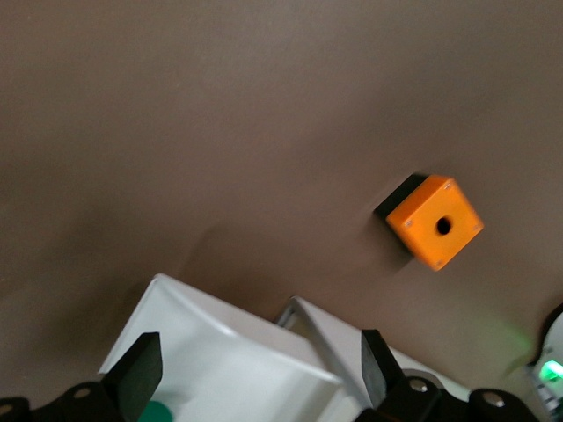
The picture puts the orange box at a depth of 36 cm.
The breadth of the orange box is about 8 cm.
